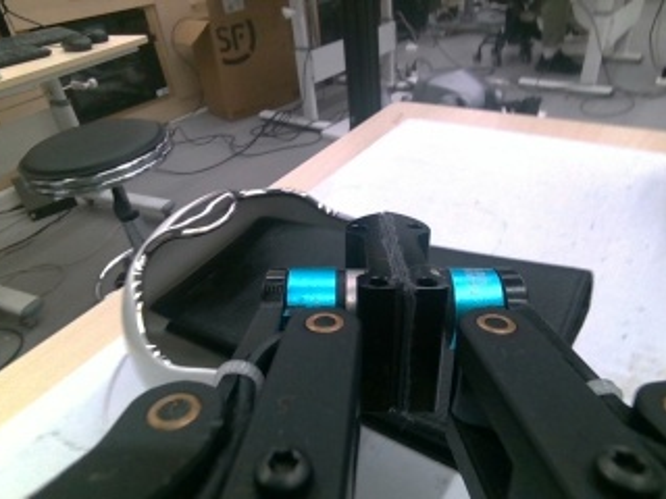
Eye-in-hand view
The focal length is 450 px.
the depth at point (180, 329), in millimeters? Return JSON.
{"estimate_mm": 207}
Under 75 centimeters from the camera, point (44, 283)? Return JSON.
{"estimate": false}
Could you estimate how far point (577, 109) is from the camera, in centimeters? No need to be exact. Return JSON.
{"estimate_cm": 229}
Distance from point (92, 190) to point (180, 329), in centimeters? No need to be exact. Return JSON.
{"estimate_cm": 85}
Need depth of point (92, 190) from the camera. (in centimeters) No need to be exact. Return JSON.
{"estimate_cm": 93}
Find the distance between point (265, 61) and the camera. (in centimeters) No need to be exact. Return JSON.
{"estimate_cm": 255}
